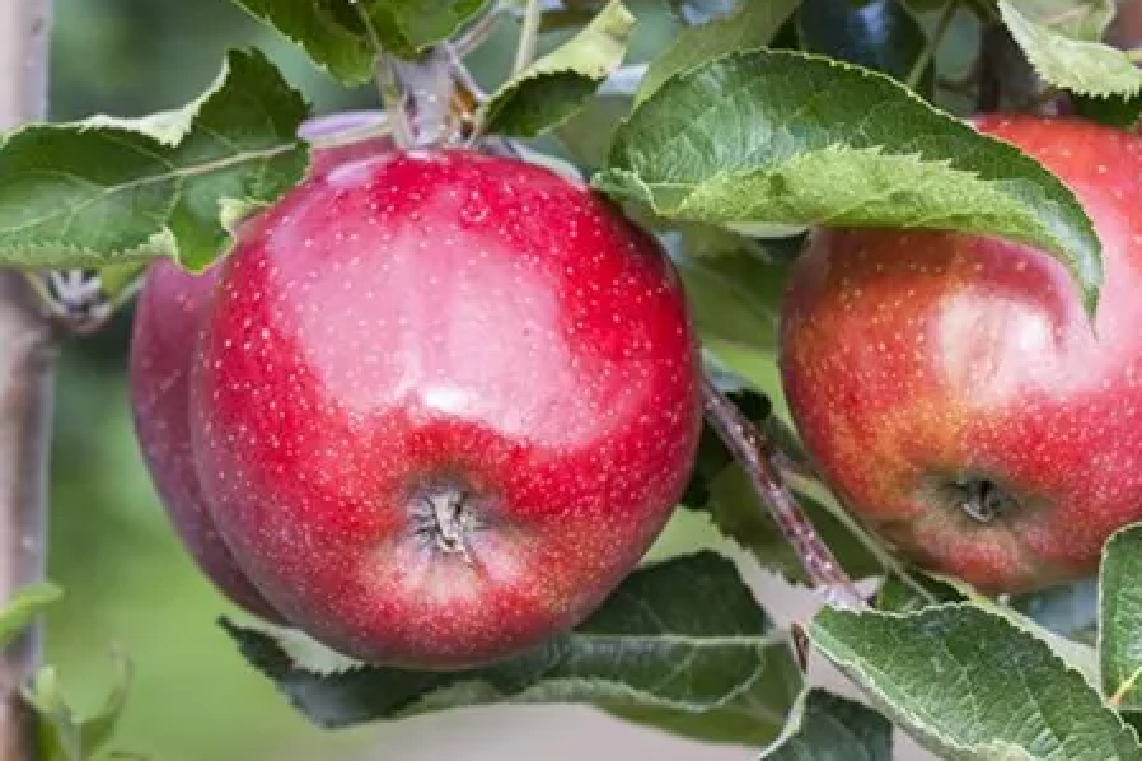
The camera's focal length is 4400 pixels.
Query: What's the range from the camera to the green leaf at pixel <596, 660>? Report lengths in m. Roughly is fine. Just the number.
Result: 0.65
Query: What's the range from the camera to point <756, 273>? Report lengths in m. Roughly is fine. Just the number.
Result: 0.68
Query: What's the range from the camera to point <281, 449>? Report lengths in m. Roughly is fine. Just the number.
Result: 0.59
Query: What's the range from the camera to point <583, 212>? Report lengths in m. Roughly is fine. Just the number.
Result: 0.61
